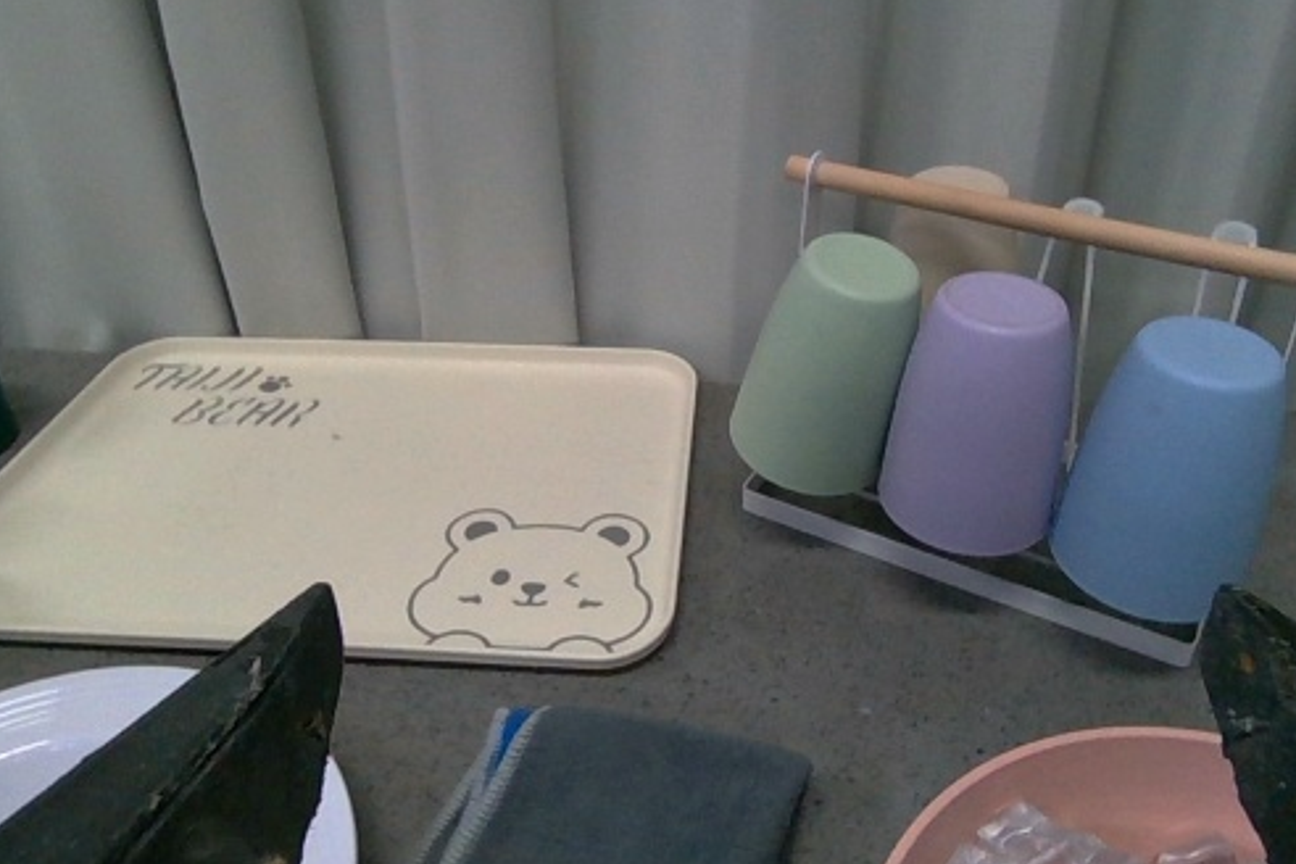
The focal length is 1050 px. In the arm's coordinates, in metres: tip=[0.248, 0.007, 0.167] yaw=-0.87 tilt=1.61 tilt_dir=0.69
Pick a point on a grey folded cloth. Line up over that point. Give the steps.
Grey folded cloth: pixel (638, 838)
Going straight down, the gripper lands: below the image
Error right in the image: about -0.024 m
Error up in the image: about 0.175 m
Image right, in the arm's axes = (cos(yaw), sin(yaw)) = (cos(-0.87), sin(-0.87)) = (0.645, -0.764)
Image up, in the arm's axes = (-sin(yaw), cos(yaw)) = (0.764, 0.645)
Move = error right * image right + error up * image up = -0.024 * (0.645, -0.764) + 0.175 * (0.764, 0.645) = (0.118, 0.131) m
New position = tip + move = (0.248, 0.007) + (0.118, 0.131) = (0.366, 0.138) m
Distance to move = sqrt(0.118^2 + 0.131^2) = 0.176 m
Already lined up (within 0.02 m)? 0.176 >= 0.02, so no
